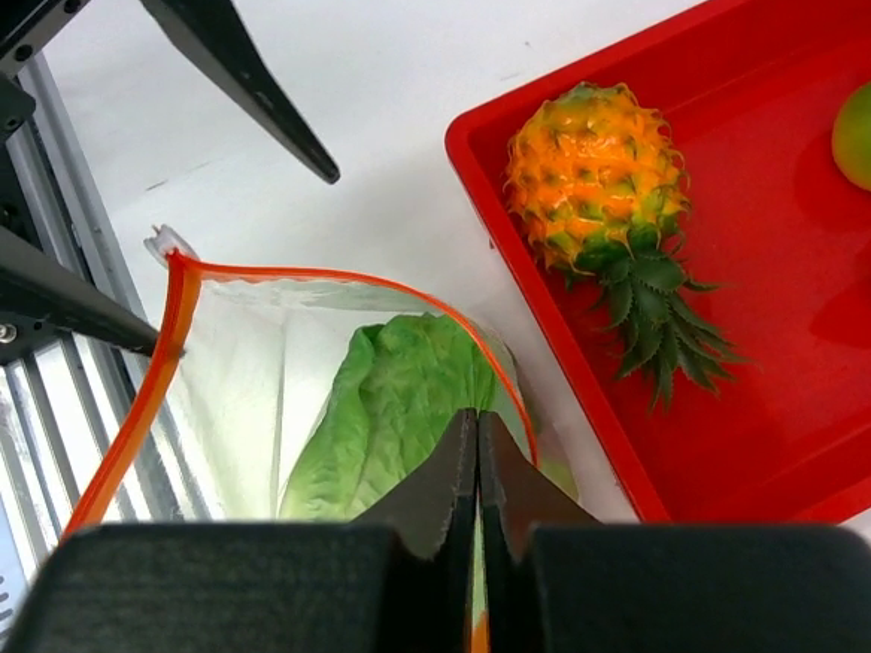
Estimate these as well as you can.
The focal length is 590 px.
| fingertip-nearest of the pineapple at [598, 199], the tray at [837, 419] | pineapple |
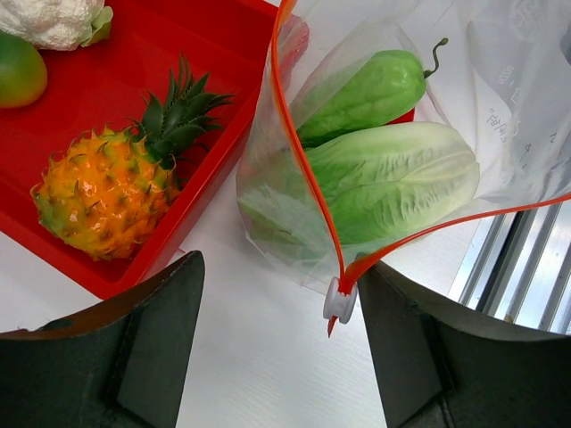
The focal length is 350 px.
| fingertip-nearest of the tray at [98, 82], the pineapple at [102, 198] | pineapple |
